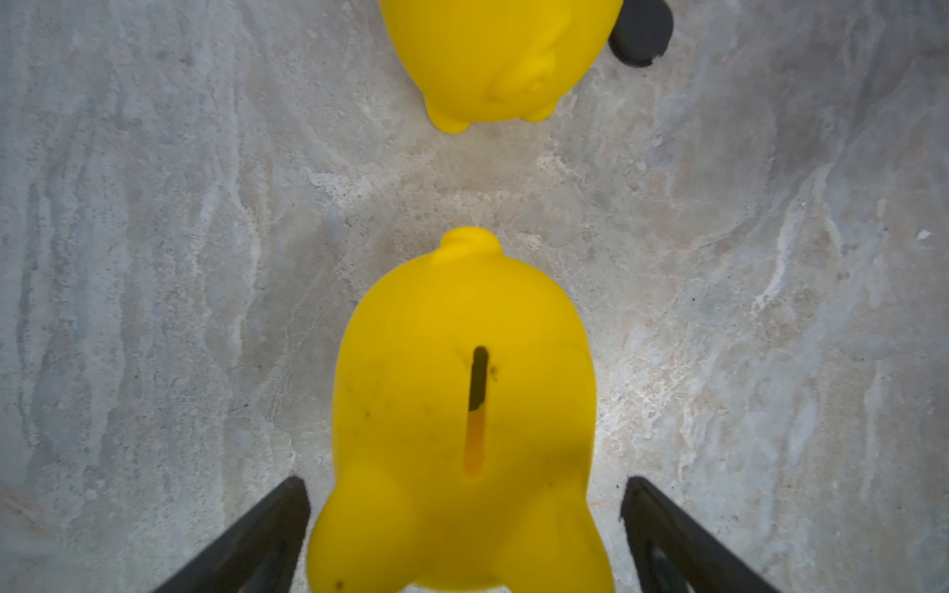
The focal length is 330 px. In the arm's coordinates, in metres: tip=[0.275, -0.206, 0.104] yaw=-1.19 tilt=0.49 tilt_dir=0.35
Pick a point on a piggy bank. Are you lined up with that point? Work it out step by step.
Piggy bank: pixel (466, 386)
Spot straight below the gripper: (467, 490)
Offset right in the image ≈ 0.000 m
Offset up in the image ≈ 0.029 m
Image right, in the arm's axes = (cos(yaw), sin(yaw)) = (cos(-1.19), sin(-1.19)) = (0.372, -0.928)
Image up, in the arm's axes = (-sin(yaw), cos(yaw)) = (0.928, 0.372)
Move = offset right · image right + offset up · image up = 0.000 · (0.372, -0.928) + 0.029 · (0.928, 0.372) = (0.027, 0.011) m
Goal = tip + move = (0.275, -0.206) + (0.027, 0.011) = (0.302, -0.195) m
Distance to move = √(0.027² + 0.011²) = 0.029 m
Lined up (within 0.02 m)? 0.029 ≥ 0.02, so no
